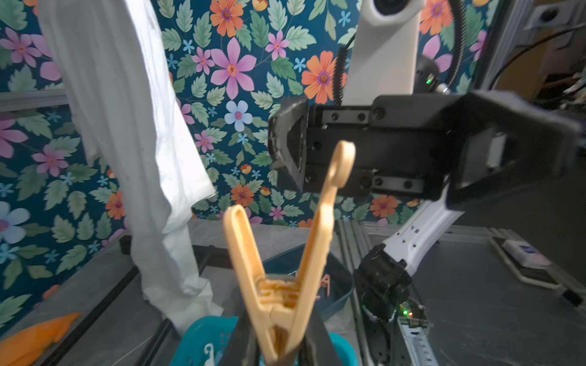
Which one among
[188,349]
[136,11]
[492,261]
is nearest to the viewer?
[136,11]

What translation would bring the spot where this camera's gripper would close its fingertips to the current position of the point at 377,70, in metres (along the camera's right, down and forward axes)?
(0.069, -0.128, 0.054)

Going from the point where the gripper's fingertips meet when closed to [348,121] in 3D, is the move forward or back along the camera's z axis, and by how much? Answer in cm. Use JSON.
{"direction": "forward", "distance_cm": 5.5}

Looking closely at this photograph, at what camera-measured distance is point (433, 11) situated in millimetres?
482

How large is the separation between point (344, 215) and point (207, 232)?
496 mm

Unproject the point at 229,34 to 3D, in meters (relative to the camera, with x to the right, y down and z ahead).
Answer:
(-0.138, -0.368, 0.534)

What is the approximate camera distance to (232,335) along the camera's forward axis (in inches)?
2.57

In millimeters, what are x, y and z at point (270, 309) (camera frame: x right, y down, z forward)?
(-4, 37, 64)

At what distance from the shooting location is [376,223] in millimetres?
767

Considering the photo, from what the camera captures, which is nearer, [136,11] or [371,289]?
[136,11]

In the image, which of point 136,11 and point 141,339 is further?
point 141,339

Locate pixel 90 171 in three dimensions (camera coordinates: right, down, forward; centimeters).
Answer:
(-55.2, -3.6, 58.8)

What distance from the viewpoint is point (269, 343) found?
2.53 inches

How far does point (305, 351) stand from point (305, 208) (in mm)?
682

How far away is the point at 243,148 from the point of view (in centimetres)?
66.7

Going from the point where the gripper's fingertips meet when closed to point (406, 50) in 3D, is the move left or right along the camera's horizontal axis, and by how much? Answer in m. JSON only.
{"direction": "right", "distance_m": 0.083}

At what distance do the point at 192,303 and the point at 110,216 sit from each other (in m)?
0.447

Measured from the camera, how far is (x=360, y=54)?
14.9 centimetres

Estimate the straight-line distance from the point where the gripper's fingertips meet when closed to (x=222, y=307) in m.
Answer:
0.454

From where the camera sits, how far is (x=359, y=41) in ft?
0.477

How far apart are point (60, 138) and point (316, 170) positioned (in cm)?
68.4

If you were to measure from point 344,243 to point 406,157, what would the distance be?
569mm

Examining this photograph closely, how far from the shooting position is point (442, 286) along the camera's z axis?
0.541 m

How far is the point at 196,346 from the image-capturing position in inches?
12.90

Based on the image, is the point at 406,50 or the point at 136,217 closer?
the point at 406,50

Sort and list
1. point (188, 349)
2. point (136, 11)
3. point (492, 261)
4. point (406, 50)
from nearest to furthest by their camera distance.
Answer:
point (406, 50) → point (136, 11) → point (188, 349) → point (492, 261)

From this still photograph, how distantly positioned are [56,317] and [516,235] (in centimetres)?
136.8
